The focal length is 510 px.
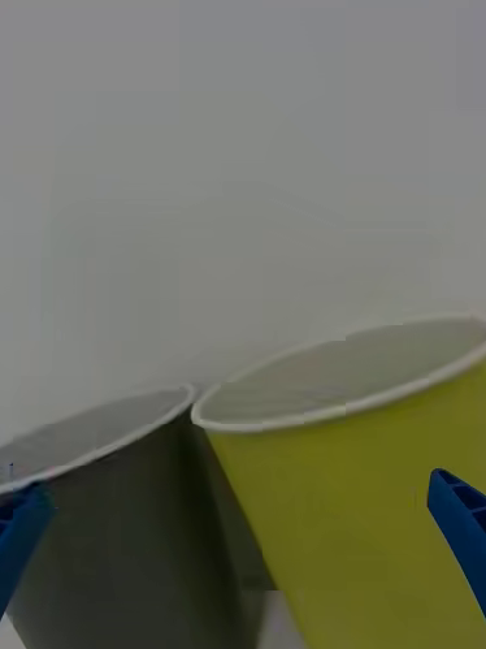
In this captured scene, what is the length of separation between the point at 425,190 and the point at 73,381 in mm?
374

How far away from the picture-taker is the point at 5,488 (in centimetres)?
32.1

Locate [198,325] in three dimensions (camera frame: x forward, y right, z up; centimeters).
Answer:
(46.8, -4.1, -0.1)

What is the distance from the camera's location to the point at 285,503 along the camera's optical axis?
27.9 centimetres

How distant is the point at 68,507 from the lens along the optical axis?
0.979 ft

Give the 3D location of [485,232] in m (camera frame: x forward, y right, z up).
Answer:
(0.388, 0.184, 0.070)

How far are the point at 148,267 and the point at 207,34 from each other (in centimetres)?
19.6

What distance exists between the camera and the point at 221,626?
37.2 cm

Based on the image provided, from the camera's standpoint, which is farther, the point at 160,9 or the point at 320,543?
the point at 160,9

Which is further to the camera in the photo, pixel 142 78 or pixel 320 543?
pixel 142 78

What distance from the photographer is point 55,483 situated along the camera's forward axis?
0.970 ft

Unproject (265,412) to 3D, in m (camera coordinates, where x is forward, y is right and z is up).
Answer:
(0.403, 0.018, -0.070)

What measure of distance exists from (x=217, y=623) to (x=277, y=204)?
329mm

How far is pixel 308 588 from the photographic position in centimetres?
29.9

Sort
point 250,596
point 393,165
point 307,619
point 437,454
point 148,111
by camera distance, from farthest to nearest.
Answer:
1. point 250,596
2. point 148,111
3. point 393,165
4. point 307,619
5. point 437,454

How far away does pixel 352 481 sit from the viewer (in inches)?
10.22

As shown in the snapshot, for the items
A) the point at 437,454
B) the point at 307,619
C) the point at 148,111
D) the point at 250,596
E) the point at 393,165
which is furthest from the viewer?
the point at 250,596

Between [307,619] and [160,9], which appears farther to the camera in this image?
[160,9]

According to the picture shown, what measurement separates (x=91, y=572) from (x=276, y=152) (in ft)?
1.097

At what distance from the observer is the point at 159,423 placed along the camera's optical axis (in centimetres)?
33.7

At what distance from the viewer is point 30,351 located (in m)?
0.523

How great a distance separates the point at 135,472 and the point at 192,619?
0.124 m
